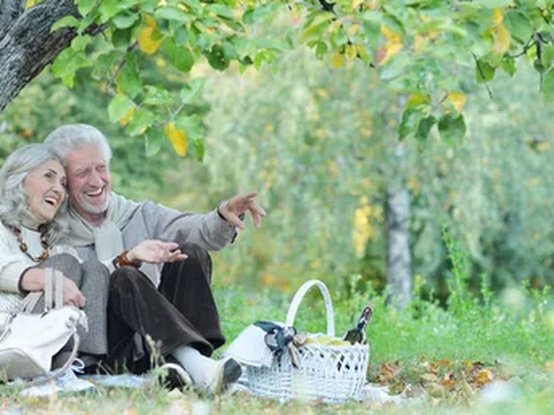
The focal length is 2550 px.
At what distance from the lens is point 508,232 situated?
39.4 meters

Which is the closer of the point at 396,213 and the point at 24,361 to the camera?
the point at 24,361

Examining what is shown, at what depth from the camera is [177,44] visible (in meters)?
8.84

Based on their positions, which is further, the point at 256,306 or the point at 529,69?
the point at 529,69

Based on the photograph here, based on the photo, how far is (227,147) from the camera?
35051 millimetres

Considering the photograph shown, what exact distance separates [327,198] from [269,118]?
144 cm

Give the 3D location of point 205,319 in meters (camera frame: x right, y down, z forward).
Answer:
(-0.32, 0.50, 11.47)

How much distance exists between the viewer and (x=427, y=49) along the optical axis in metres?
7.99

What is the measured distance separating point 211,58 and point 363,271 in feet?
110

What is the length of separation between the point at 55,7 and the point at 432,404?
322 centimetres

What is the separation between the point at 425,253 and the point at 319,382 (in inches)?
1027

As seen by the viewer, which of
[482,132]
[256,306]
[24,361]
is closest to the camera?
[24,361]

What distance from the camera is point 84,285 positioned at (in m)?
11.0

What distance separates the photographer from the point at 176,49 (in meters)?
8.98

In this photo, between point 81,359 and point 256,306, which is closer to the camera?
point 81,359

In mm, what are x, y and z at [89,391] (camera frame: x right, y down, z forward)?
(-765, 752, 10381)

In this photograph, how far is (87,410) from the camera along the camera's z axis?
9117 millimetres

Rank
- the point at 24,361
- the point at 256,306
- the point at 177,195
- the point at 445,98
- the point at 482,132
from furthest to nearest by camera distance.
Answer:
the point at 177,195
the point at 482,132
the point at 256,306
the point at 24,361
the point at 445,98

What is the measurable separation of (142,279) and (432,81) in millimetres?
2888

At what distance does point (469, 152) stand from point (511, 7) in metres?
24.9

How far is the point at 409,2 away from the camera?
27.4 ft

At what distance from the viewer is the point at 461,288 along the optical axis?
58.5 feet

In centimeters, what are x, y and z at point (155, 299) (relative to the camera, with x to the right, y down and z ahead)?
(-52, 40, 1092)
